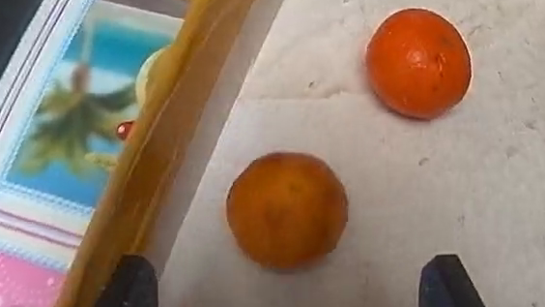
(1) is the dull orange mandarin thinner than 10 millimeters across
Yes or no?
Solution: no
